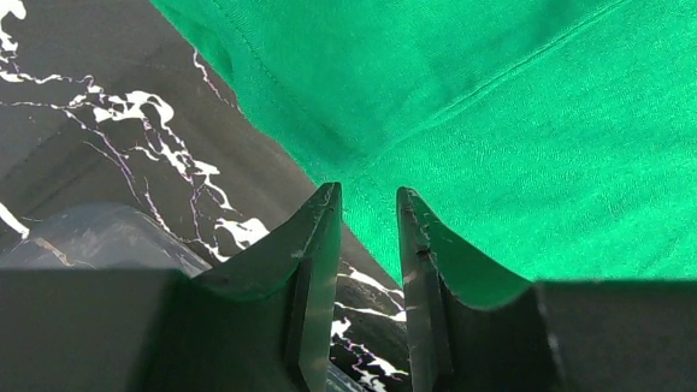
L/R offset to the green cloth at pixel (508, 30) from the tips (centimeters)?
right by 4.5 centimeters
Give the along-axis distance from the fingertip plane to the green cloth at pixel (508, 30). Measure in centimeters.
4.2 centimeters
